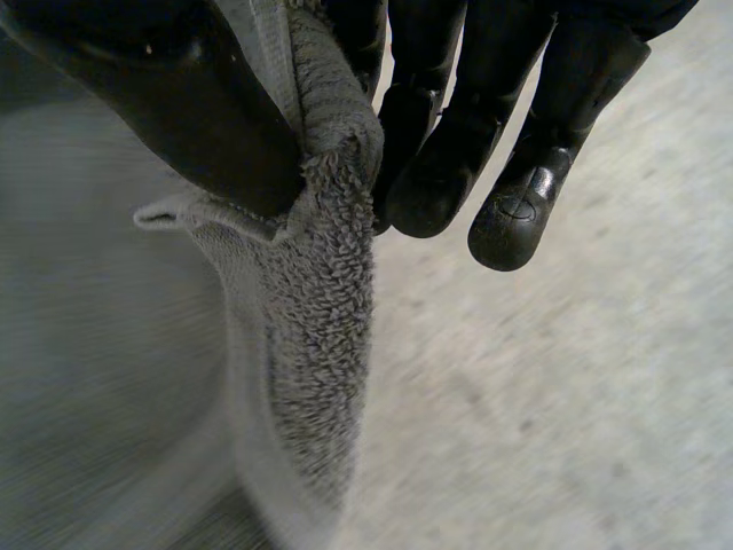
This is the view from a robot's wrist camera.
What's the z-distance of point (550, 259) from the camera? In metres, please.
0.571

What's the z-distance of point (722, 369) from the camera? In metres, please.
0.523

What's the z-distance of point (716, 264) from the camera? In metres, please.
0.571

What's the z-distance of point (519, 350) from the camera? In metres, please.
0.529

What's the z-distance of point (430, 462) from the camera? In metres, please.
0.487

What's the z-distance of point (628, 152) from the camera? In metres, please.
0.631

